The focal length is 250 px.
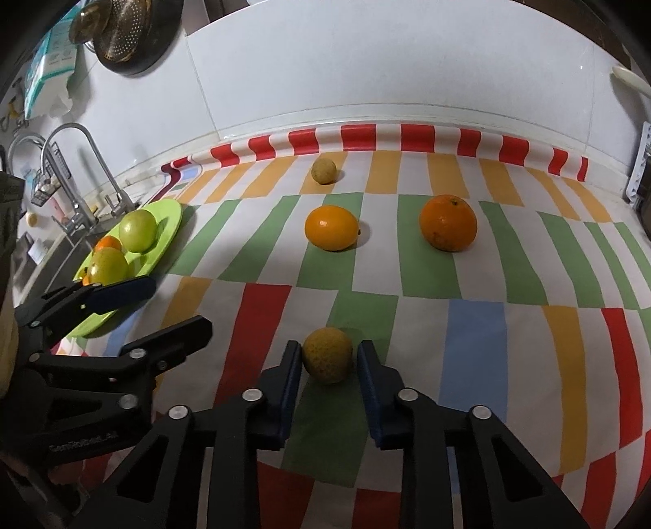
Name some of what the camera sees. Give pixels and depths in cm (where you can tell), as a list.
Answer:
- small yellow fruit (327, 356): 10.6 cm
- cloth (472, 325): 12.7 cm
- wall (366, 61)
- strainer (114, 36)
- small brownish fruit (324, 170): 23.7 cm

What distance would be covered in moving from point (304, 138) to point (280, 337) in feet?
0.879

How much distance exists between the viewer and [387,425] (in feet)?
0.214

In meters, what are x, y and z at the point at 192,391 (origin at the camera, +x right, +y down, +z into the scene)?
(-0.084, 0.069, 0.127)

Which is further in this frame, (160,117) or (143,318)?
(160,117)

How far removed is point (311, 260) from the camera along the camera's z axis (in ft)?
0.595

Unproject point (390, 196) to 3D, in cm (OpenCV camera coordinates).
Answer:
(5.7, -7.7, 21.9)

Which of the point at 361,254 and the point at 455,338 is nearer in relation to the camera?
the point at 455,338

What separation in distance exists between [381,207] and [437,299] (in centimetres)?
10.3

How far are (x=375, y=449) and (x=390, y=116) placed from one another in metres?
0.338

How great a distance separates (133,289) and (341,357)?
15.2 cm

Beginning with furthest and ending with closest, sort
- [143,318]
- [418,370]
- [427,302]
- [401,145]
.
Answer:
[401,145] > [143,318] > [427,302] > [418,370]

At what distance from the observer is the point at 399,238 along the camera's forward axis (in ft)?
0.596

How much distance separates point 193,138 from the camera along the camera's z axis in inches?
13.35

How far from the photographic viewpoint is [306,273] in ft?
0.572

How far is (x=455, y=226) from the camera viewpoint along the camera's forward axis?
0.146m

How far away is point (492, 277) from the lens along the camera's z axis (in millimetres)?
145

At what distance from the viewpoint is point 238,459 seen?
4.7 cm
